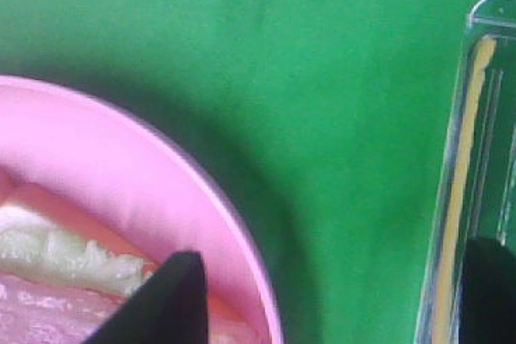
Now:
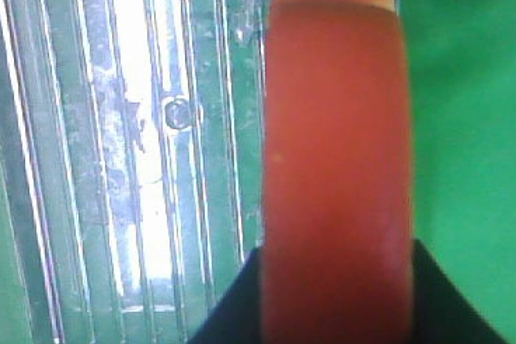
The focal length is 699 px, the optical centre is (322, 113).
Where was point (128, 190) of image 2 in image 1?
out of view
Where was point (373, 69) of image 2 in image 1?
out of view
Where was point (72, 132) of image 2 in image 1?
hidden
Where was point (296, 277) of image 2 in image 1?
moved
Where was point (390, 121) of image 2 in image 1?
out of view
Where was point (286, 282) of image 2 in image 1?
moved
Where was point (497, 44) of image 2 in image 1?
out of view
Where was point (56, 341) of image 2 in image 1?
out of view
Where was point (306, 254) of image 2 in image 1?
out of view
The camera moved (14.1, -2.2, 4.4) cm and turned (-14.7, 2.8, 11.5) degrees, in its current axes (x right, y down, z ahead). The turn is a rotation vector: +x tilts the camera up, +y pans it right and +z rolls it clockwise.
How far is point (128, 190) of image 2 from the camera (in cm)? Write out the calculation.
In image 1: out of view, so can't triangulate
Estimated depth ≈ 23.5 cm
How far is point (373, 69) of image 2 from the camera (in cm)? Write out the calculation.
In image 1: out of view, so can't triangulate
Estimated depth ≈ 8.3 cm
